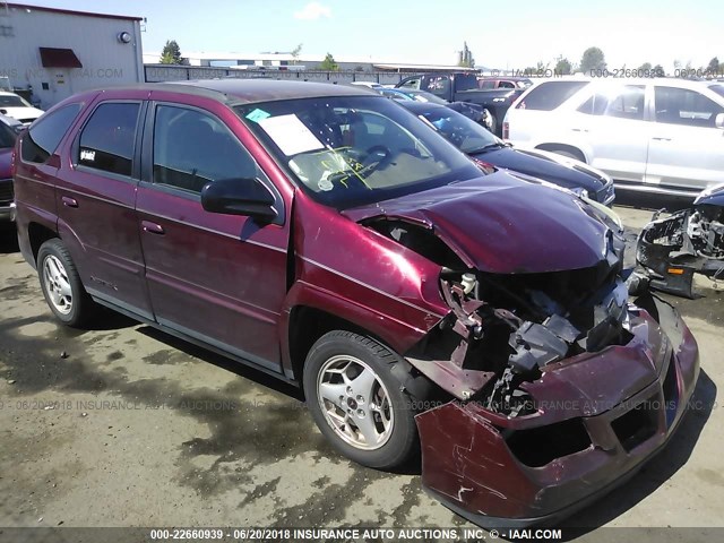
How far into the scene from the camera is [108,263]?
421 centimetres

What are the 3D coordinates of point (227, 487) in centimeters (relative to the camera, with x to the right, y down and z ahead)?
(-67, 108, 306)

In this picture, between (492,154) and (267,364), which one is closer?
(267,364)

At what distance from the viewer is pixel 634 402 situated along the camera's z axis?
2.66 m

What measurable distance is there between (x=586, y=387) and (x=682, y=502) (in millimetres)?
860

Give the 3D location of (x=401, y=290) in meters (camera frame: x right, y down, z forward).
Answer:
(0.17, 0.08, 2.73)

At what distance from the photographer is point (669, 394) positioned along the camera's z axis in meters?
2.99

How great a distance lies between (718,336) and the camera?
462cm

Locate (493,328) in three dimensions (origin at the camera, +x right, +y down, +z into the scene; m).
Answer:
(0.58, 0.25, 2.69)

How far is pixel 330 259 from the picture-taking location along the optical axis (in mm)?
2963

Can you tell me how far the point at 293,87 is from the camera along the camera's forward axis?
3961mm

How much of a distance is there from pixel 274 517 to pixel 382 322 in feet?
3.42

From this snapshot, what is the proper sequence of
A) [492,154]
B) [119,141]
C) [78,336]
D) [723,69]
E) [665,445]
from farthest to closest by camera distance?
[723,69], [492,154], [78,336], [119,141], [665,445]

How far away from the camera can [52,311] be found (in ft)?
16.9

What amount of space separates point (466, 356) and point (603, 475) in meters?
0.74

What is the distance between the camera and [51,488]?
3111 millimetres

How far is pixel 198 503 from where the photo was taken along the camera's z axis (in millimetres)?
2951

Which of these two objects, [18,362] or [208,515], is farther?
[18,362]

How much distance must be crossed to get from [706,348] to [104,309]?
471cm

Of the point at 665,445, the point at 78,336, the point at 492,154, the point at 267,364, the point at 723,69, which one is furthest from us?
the point at 723,69

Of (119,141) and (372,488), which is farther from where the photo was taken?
(119,141)

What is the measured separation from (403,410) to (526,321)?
0.69m

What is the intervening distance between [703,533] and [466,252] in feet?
5.22
